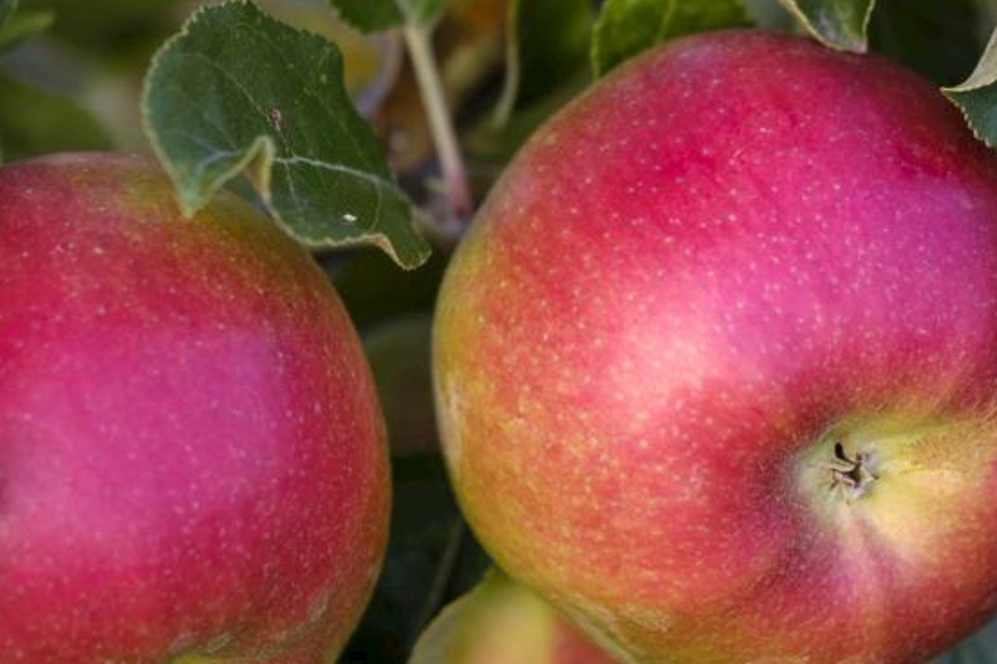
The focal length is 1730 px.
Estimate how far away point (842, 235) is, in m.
0.182
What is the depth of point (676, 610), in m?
0.189
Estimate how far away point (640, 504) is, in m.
0.184
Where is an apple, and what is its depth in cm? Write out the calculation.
Pixel: (761, 368)
Endpoints: (568, 109), (967, 636)
Apparent span = √((967 − 568)² + (636 − 109)²) = 661 px
Actual span ≈ 7.2 cm
Distance from the camera = focal length × actual span ÷ apparent span = 1730 × 7.2 ÷ 661 = 18.8 cm
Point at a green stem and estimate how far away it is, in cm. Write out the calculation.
Pixel: (439, 123)
Endpoints: (414, 24), (459, 231)
Apparent span = √((459 − 414)² + (231 − 24)²) = 212 px
Actual span ≈ 2.9 cm
Distance from the camera = focal length × actual span ÷ apparent span = 1730 × 2.9 ÷ 212 = 23.7 cm
